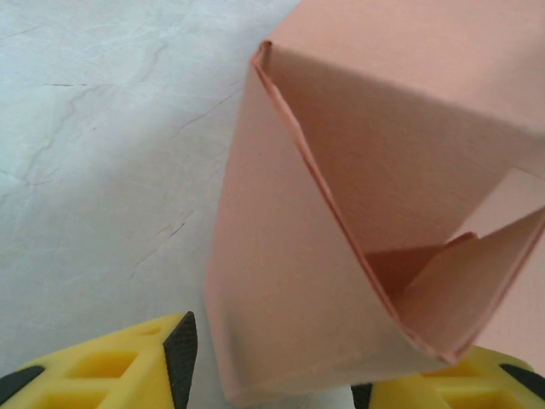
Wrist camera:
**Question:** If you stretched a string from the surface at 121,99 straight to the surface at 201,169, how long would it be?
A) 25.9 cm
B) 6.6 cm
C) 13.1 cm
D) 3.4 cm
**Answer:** B

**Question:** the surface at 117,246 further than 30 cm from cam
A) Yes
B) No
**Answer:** B

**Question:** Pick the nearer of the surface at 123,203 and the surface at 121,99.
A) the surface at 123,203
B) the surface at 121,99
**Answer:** A

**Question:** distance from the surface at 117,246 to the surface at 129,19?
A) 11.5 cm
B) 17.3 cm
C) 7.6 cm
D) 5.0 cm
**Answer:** B

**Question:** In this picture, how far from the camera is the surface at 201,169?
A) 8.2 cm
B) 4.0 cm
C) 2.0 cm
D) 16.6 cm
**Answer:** D

